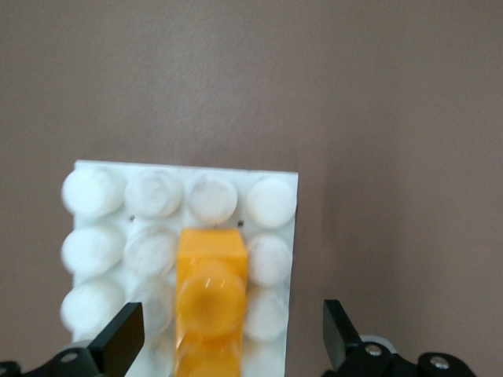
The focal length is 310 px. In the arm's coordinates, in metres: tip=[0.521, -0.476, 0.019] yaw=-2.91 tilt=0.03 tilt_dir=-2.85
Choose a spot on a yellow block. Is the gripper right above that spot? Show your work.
Yellow block: pixel (208, 298)
Going straight down, the gripper lands at: (234, 306)
Gap right in the image ≈ -0.008 m
Gap up in the image ≈ 0.024 m
Image right, in the arm's axes = (cos(yaw), sin(yaw)) = (cos(-2.91), sin(-2.91)) = (-0.973, -0.230)
Image up, in the arm's axes = (-sin(yaw), cos(yaw)) = (0.230, -0.973)
Move = gap right · image right + gap up · image up = -0.008 · (-0.973, -0.230) + 0.024 · (0.230, -0.973) = (0.013, -0.022) m
Target = tip + move = (0.521, -0.476) + (0.013, -0.022) = (0.534, -0.498) m
Distance to move = √(0.013² + (-0.022)²) = 0.026 m
Lined up (within 0.02 m)? 0.026 ≥ 0.02, so no
